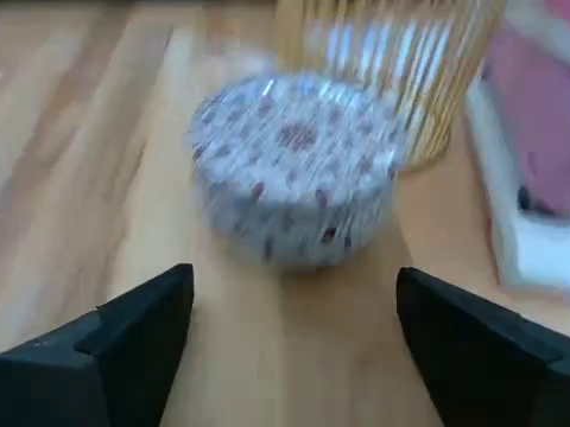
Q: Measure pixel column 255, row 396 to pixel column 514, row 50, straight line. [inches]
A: 5.8 in.
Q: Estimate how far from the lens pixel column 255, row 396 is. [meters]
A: 0.103 m.
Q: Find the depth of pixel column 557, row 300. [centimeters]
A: 12.6 cm.
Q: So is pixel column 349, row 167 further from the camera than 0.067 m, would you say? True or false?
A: True.
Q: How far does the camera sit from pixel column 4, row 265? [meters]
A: 0.128 m.
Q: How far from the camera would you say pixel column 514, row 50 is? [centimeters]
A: 14.4 cm.
